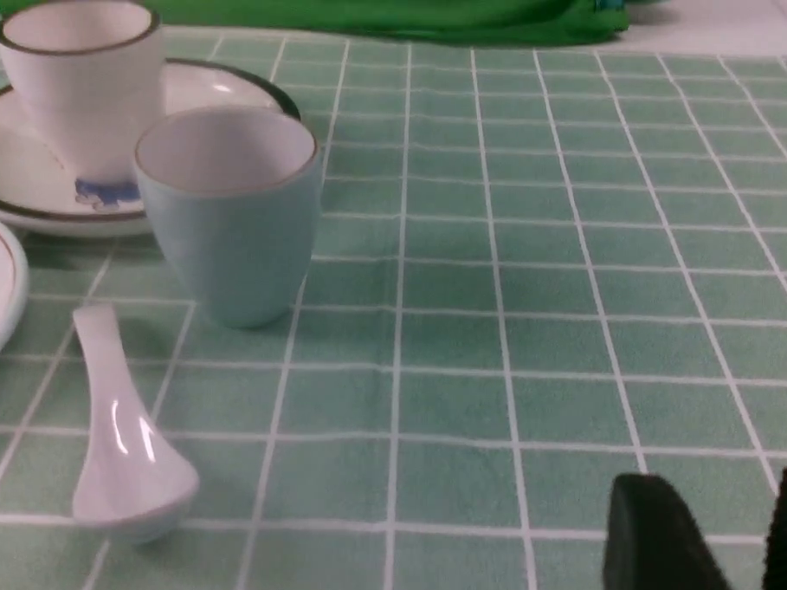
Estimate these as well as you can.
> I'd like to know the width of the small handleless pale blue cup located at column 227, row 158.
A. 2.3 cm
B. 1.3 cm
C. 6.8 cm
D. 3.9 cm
C.
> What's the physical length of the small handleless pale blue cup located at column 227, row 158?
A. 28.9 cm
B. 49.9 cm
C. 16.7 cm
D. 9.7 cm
D.
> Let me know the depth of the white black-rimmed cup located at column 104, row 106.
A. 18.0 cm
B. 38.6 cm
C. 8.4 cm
B.
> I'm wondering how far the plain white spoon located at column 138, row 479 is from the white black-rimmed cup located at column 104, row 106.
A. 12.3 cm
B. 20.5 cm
B.
